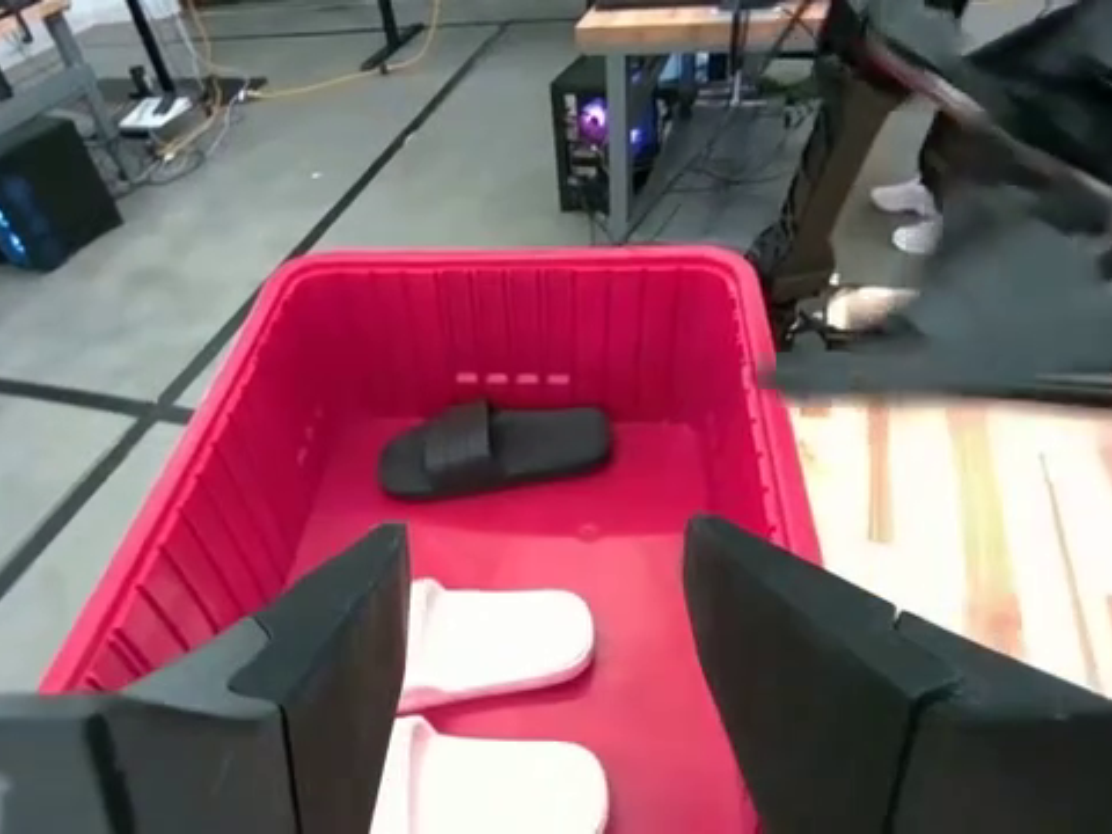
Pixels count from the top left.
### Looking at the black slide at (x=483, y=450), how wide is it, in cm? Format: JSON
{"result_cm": 8.6}

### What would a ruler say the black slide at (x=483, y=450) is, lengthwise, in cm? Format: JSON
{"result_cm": 23.7}

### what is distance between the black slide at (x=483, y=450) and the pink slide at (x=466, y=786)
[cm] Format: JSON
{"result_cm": 30.0}

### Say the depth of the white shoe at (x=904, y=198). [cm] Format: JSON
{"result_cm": 254.3}

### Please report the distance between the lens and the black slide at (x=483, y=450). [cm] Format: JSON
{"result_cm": 72.0}

